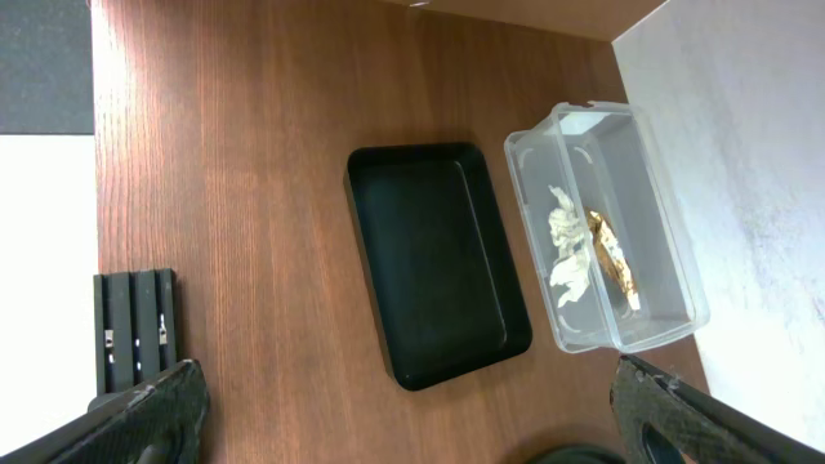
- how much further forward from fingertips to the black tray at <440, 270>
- I'd say 372 millimeters.
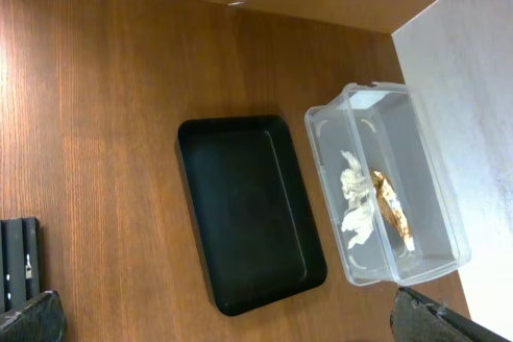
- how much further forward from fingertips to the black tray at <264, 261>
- I'd say 343 millimeters.
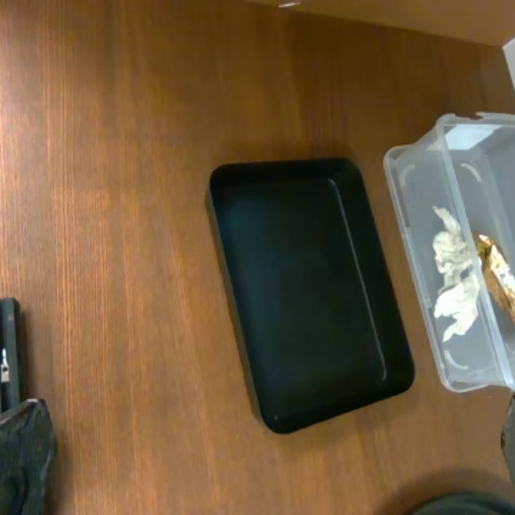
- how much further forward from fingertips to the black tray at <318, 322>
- I'd say 366 millimeters.
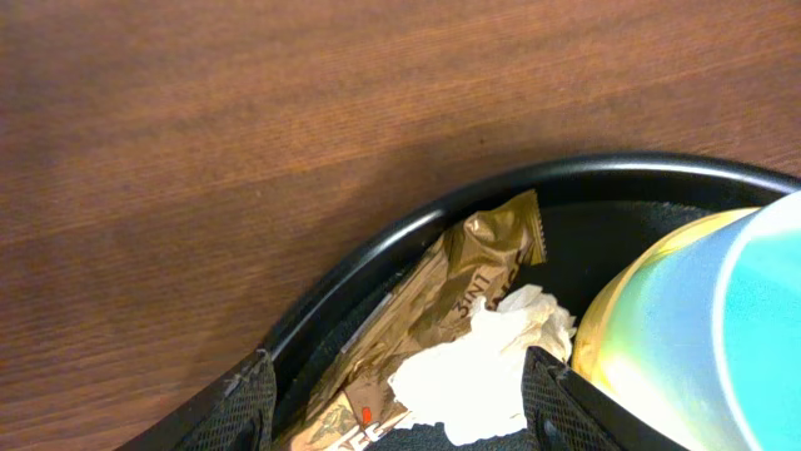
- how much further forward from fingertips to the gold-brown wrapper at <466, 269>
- I'd say 60 millimeters.
